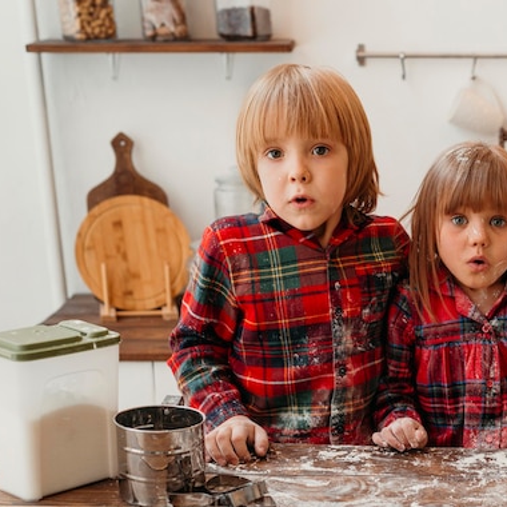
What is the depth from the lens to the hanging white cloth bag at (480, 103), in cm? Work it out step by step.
Edges: (455, 98), (505, 123)
Physical size across the line of sight ≈ 14.8 cm
Apparent size = √((505 - 455)² + (123 - 98)²) = 56 px
Focal length ≈ 970 px
Depth = focal length · physical size / apparent size = 970 · 14.8 / 56 = 256.4 cm
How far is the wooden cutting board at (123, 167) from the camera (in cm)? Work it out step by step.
Edges: (86, 197), (167, 197)
Physical size across the line of sight ≈ 22.0 cm
Apparent size = 167 - 86 = 81 px
Depth = focal length · physical size / apparent size = 970 · 22.0 / 81 = 263.5 cm
